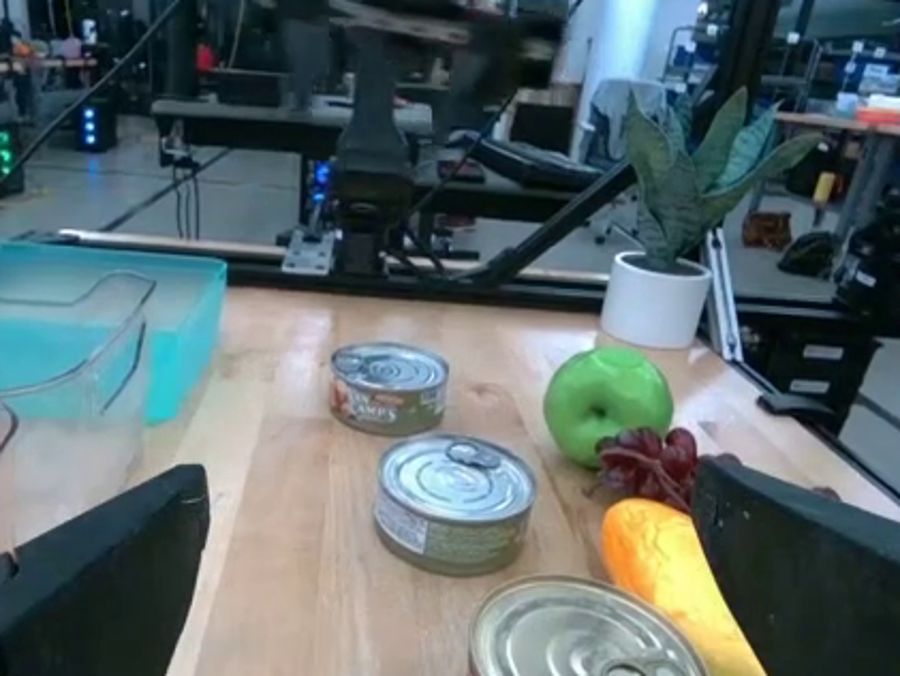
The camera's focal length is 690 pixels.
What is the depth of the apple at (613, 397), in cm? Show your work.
Real size: about 8.1 cm
Endpoints: (550, 430), (662, 372)
Size in the image = sqrt((662 - 550)^2 + (430 - 372)^2) = 126 px
Depth = focal length * real size / size in the image = 690 * 8.1 / 126 = 44.4 cm
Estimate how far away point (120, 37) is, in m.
4.597
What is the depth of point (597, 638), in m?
0.270
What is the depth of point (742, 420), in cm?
55.9
